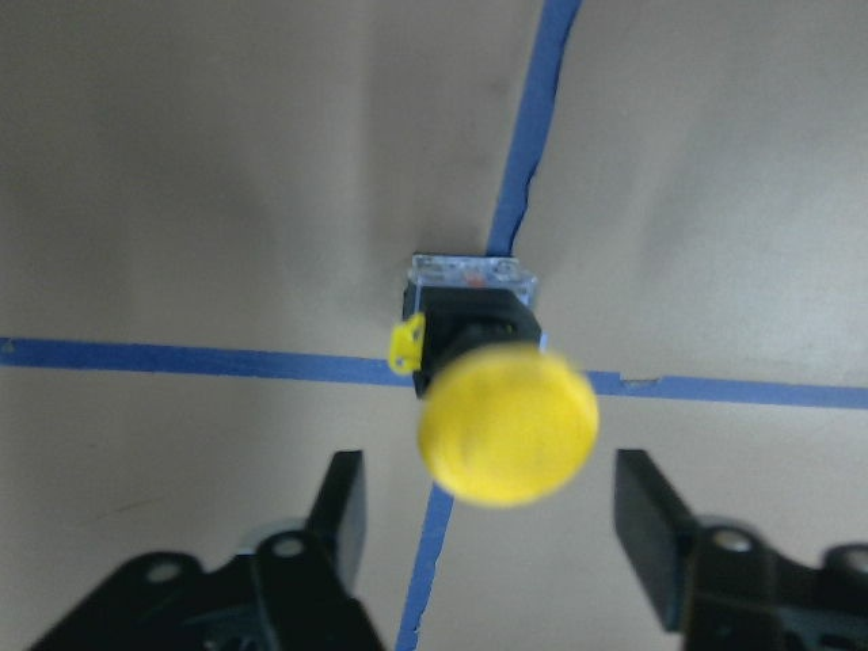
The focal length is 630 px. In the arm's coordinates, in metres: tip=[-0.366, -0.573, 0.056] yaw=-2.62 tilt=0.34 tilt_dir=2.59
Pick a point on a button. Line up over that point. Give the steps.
Button: at (505, 407)
Going straight down, the gripper lands at: (453, 358)
Error right in the image ≈ -0.001 m
Error up in the image ≈ 0.034 m (measured in the arm's xy plane; from this camera angle, the point appears below the landing spot)
Image right, in the arm's axes = (cos(yaw), sin(yaw)) = (cos(-2.62), sin(-2.62)) = (-0.867, -0.498)
Image up, in the arm's axes = (-sin(yaw), cos(yaw)) = (0.498, -0.867)
Move = error right · image right + error up · image up = -0.001 · (-0.867, -0.498) + 0.034 · (0.498, -0.867) = (0.018, -0.029) m
Target = tip + move = (-0.366, -0.573) + (0.018, -0.029) = (-0.348, -0.602) m
Distance to move = √(0.018² + (-0.029)²) = 0.034 m
Lined up to begin with (within 0.02 m)? 0.034 ≥ 0.02, so no
